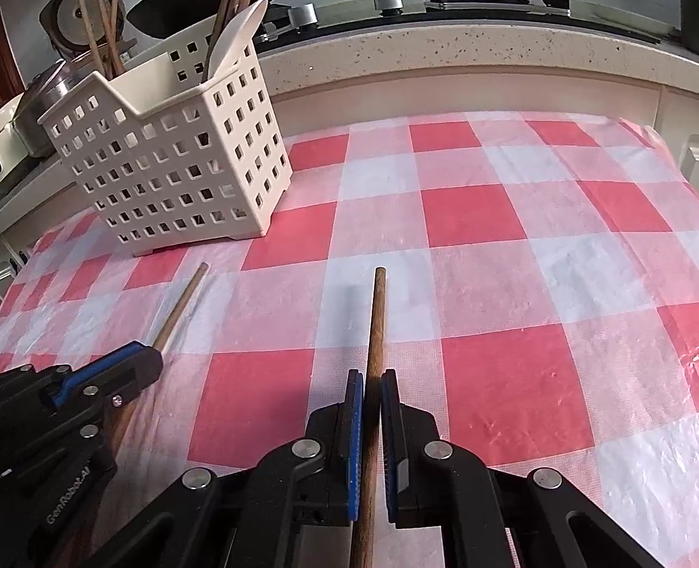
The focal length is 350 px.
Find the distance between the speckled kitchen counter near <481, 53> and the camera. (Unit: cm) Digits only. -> 24.2
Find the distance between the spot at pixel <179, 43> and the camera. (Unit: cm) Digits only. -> 18.8
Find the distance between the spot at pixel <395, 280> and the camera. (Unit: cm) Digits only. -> 17.5
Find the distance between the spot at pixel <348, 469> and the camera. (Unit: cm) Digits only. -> 7.3
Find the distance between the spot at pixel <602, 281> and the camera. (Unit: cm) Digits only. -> 14.3
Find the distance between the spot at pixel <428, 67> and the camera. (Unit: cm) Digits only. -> 26.8
